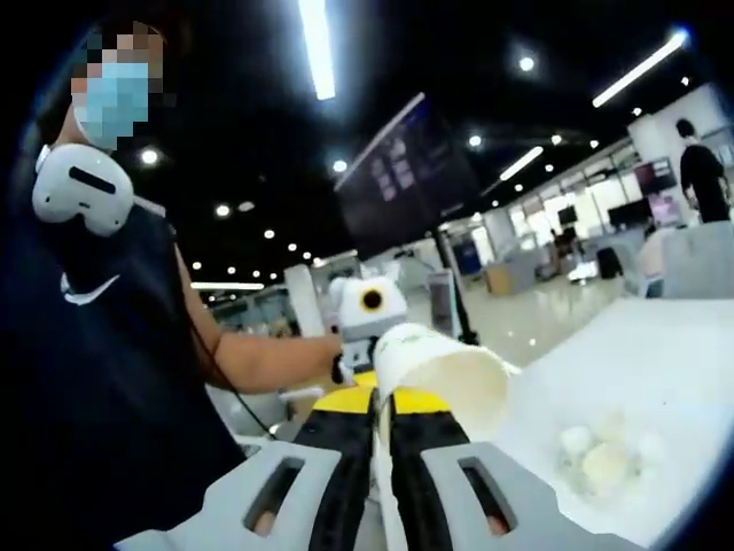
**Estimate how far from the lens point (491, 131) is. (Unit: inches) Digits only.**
104.9

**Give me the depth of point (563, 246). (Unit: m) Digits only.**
4.441

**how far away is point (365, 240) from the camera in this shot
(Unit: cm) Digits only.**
94.0

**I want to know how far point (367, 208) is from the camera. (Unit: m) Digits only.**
0.864

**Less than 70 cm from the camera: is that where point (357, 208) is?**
no

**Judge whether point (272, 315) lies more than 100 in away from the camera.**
yes

